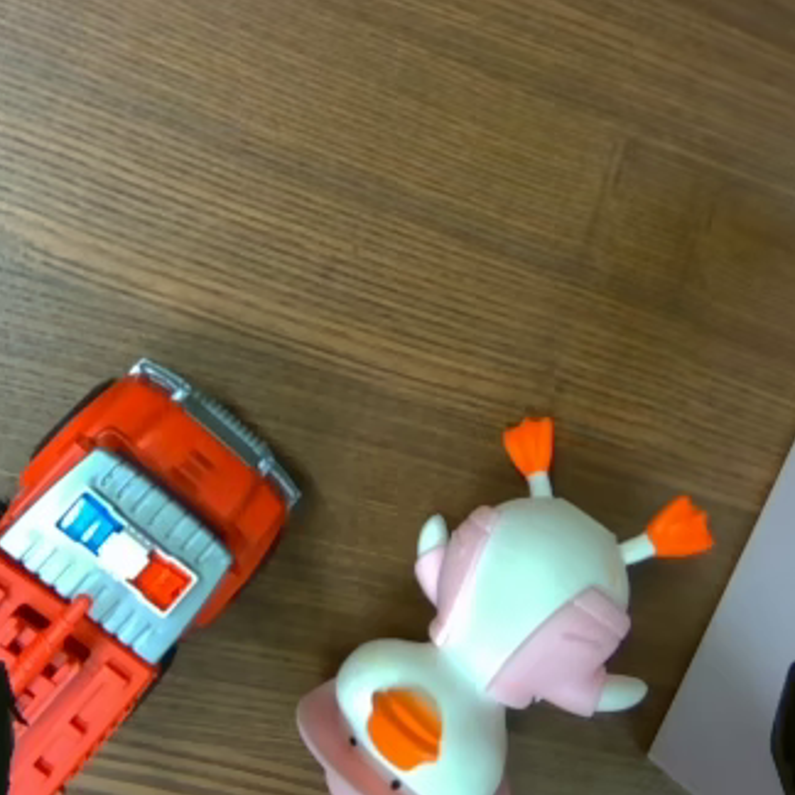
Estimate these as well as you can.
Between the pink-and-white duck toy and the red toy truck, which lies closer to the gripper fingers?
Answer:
red toy truck
